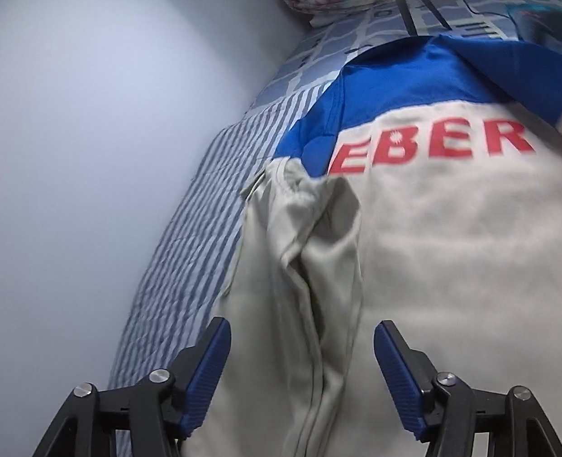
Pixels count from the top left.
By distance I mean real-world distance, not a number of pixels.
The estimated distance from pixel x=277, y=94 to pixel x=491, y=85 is 0.489 m.
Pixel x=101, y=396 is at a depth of 0.063 m.
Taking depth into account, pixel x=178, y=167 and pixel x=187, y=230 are 0.180 m apart.
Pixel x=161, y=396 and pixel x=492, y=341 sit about 0.162 m from each other.
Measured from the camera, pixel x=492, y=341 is 0.113 m away.
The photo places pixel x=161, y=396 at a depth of 0.065 m.
